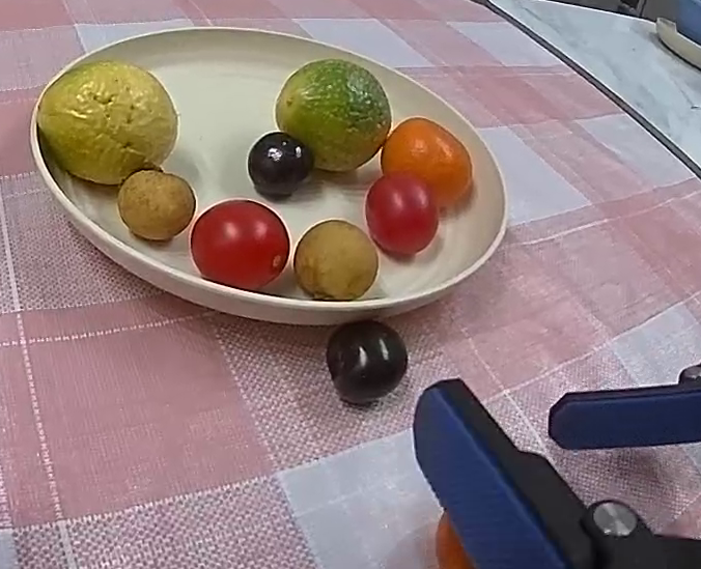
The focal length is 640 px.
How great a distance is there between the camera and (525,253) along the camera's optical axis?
281 mm

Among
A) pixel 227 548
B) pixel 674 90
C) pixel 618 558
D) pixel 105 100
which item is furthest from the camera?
pixel 674 90

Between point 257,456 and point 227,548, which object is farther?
point 257,456

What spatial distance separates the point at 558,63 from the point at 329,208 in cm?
32.8

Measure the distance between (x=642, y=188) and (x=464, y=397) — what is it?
30.8 centimetres

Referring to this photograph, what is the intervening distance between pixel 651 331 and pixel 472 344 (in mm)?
101

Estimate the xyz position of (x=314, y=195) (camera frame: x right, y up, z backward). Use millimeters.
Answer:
(-15, 37, -262)

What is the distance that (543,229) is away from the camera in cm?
29.9

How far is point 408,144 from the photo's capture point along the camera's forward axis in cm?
25.6

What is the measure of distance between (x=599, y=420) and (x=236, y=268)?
0.411 ft

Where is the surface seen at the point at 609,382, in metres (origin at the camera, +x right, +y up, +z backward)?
(0.105, -0.040, -0.236)

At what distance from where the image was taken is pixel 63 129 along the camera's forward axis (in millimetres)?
199

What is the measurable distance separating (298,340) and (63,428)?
8.1 centimetres

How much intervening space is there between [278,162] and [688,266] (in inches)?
9.17

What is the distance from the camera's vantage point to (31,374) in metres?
0.168

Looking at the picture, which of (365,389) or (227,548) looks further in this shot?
(365,389)

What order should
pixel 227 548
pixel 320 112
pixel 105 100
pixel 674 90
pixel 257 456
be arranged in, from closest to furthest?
pixel 227 548, pixel 257 456, pixel 105 100, pixel 320 112, pixel 674 90

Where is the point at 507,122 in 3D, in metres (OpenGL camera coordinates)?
(0.100, 0.093, -0.375)

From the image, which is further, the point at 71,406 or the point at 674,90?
the point at 674,90

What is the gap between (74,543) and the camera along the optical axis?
139 mm

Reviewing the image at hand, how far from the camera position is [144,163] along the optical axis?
0.216m

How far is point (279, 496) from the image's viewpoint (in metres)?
0.168

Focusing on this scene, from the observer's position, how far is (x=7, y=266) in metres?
0.192
